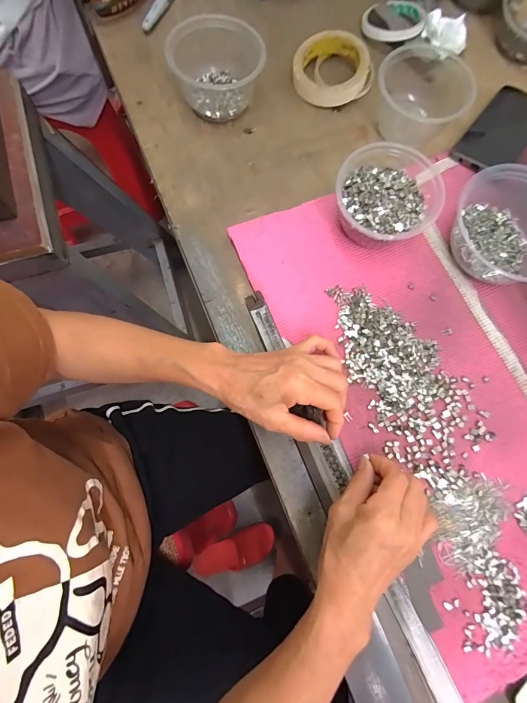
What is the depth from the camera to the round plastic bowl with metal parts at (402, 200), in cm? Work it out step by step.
Edge pixels: (335, 194), (445, 194)
Physical span parallel to the image plane ≈ 12.5 cm
Span in the image = 445 - 335 = 110 px
Focal length ≈ 340 px
Depth = focal length × physical span / span in the image = 340 × 12.5 / 110 = 38.6 cm
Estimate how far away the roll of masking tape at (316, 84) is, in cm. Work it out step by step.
Edge pixels: (292, 70), (374, 70)
Physical span parallel to the image plane ≈ 11.1 cm
Span in the image = 374 - 292 = 82 px
Depth = focal length × physical span / span in the image = 340 × 11.1 / 82 = 46.0 cm
